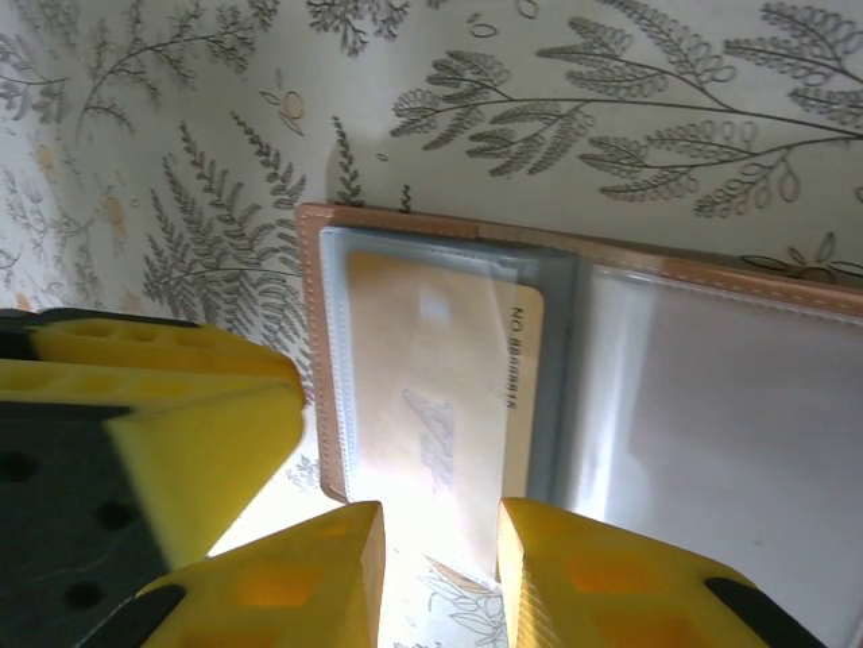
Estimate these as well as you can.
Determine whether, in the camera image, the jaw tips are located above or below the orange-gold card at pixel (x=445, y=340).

below

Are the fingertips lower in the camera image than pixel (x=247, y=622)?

no

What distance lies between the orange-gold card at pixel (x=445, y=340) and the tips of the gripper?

4 centimetres

